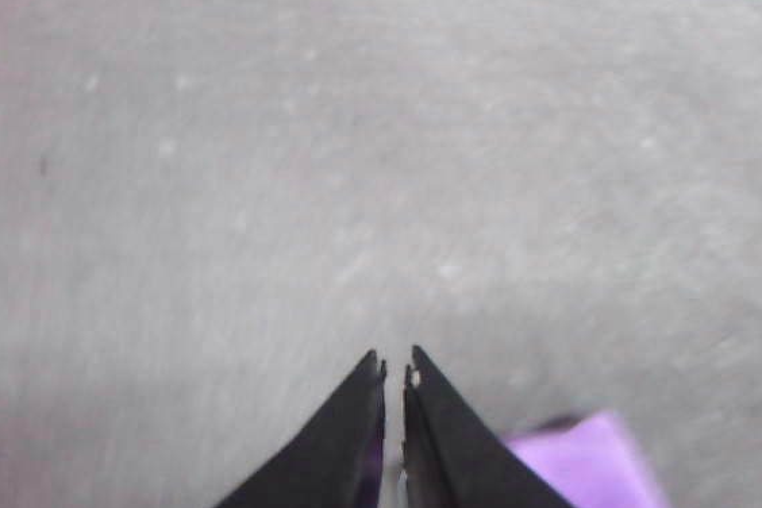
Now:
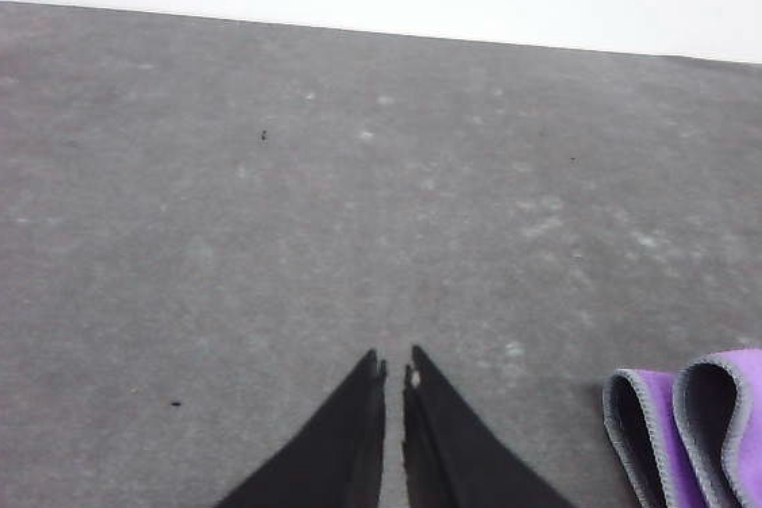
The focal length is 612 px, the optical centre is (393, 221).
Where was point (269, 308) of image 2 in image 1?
[84, 445]
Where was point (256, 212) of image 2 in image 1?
[51, 302]
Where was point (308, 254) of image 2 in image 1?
[118, 356]
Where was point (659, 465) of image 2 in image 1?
out of view
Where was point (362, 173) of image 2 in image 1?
[168, 214]
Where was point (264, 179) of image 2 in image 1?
[53, 243]
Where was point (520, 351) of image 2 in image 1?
hidden
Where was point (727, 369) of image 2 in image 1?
hidden
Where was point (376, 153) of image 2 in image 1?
[181, 178]
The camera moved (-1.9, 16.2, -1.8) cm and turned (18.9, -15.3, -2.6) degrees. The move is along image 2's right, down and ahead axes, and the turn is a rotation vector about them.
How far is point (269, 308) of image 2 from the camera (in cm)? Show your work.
Same point in image 1: (84, 445)
Lens distortion: small
With the camera's turn undone = (84, 445) rotated by (-18.9, 15.3, 2.6) degrees = (217, 663)
Disparity in y = 663 - 308 = 355 px
Pixels from centre = 663 - 221 = 442 px
Depth = (focal length * move down - pixels from centre * move ahead) / disparity = (612 * 16.2 - 442 * (-1.8)) / 355 = (9914.4 - (-795.6)) / 355 = 10710 / 355 = 30.2 cm
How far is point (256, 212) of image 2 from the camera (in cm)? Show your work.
Same point in image 1: (51, 302)
Lens distortion: small
With the camera's turn undone = (51, 302) rotated by (-18.9, 15.3, 2.6) degrees = (214, 492)
Disparity in y = 492 - 212 = 280 px
Pixels from centre = 492 - 221 = 271 px
Depth = (focal length * move down - pixels from centre * move ahead) / disparity = (612 * 16.2 - 271 * (-1.8)) / 280 = (9914.4 - (-487.8)) / 280 = 10402.2 / 280 = 37.2 cm
